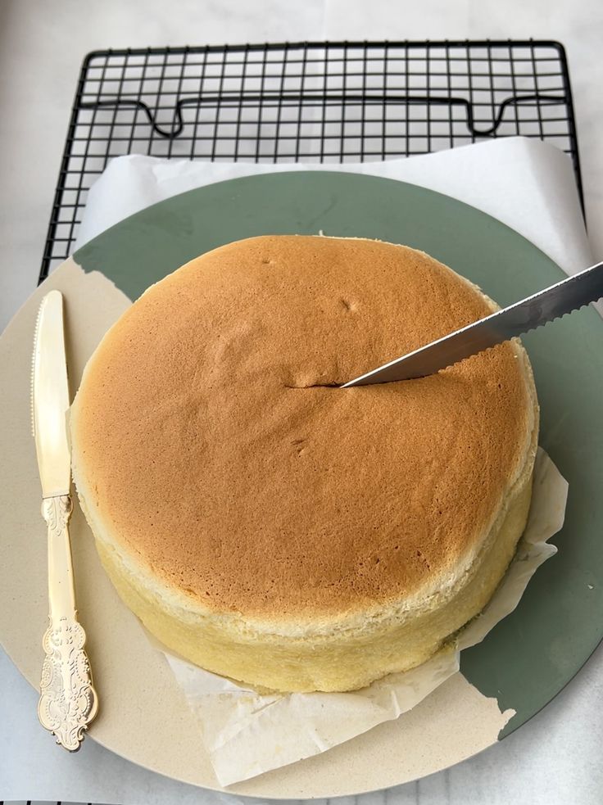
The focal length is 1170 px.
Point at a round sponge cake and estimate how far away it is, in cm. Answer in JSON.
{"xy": [303, 462], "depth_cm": 42.1}
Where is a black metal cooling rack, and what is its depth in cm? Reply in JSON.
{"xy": [302, 106], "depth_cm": 63.1}
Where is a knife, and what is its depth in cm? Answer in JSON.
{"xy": [54, 474], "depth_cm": 48.3}
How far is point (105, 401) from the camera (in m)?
0.444
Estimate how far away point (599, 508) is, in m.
0.473
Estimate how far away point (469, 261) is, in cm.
52.5
